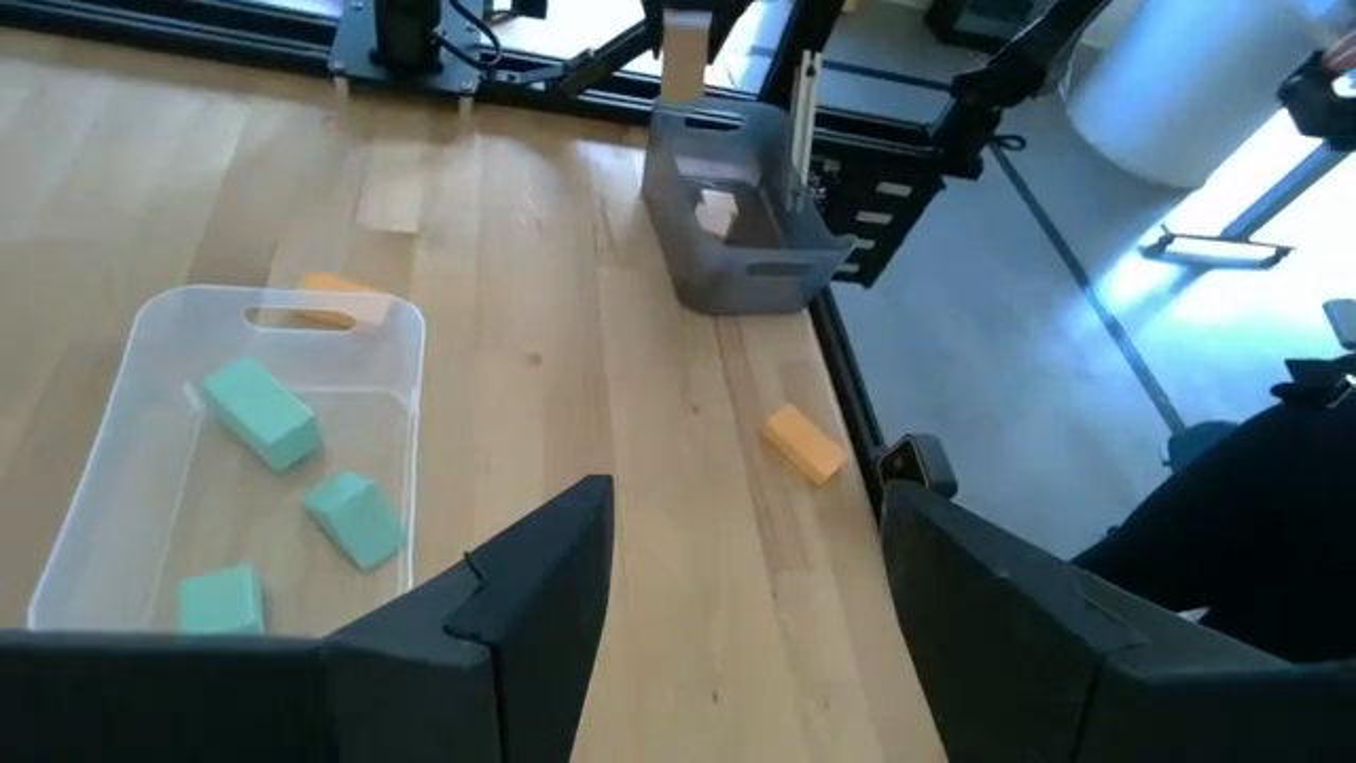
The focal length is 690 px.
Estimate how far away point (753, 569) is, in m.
0.457
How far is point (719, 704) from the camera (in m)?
0.397
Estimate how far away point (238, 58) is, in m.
0.602
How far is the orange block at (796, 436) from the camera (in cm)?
50.7
